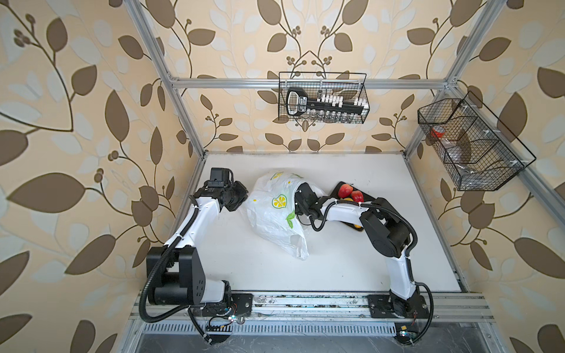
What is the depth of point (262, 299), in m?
0.768
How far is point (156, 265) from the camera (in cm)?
39.8
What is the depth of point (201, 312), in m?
0.734
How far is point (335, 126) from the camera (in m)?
1.133
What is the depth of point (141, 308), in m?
0.373
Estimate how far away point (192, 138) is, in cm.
117.8
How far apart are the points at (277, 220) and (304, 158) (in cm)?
57.9
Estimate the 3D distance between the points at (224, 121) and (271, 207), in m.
0.590
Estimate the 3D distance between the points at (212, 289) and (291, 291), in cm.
31.3
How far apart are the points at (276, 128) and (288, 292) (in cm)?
75.9
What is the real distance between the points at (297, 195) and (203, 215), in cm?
33.6
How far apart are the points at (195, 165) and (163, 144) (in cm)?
32.7
